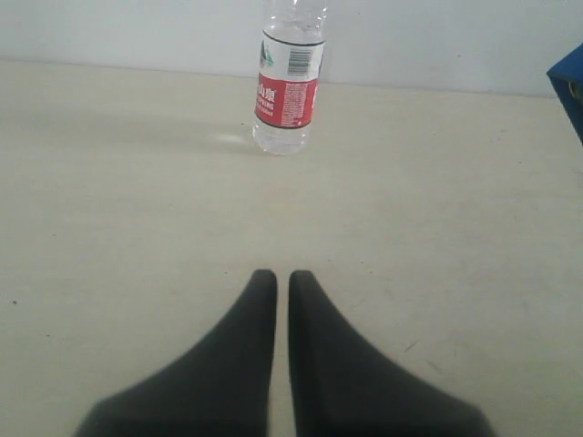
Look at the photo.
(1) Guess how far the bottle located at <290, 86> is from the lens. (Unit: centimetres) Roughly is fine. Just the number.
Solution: 45
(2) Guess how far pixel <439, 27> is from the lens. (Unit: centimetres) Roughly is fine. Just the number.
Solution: 67
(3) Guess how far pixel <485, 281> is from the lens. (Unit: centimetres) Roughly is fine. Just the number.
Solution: 37
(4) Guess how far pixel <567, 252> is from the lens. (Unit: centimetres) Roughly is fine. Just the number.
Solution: 42
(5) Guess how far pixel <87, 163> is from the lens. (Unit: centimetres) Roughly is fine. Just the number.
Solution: 45
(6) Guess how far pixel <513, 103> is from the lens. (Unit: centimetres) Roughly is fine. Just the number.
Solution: 69
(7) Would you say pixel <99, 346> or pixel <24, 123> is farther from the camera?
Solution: pixel <24, 123>
